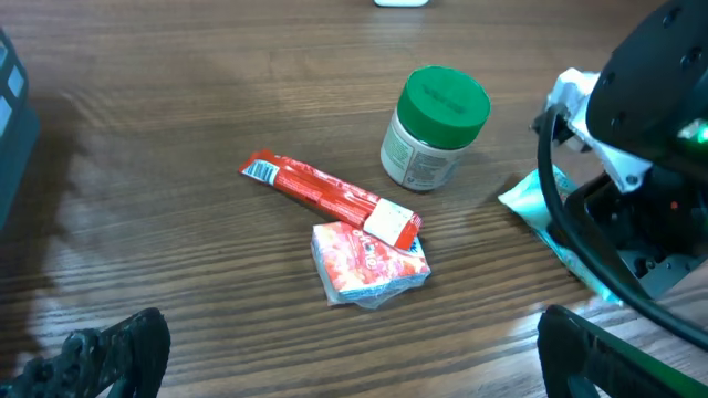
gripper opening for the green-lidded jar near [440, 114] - 6cm
